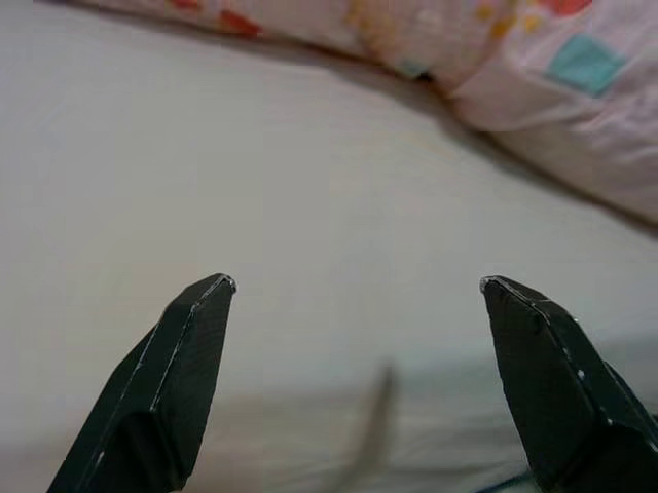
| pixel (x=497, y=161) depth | 0.320 m |
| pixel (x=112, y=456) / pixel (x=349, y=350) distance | 0.146 m |
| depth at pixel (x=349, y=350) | 0.202 m |
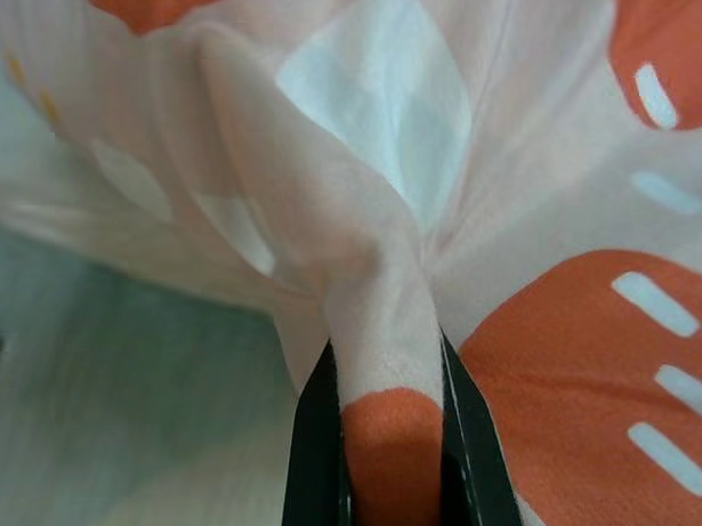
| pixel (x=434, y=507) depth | 0.070 m |
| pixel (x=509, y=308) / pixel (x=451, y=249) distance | 0.020 m |
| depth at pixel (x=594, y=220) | 0.123 m |
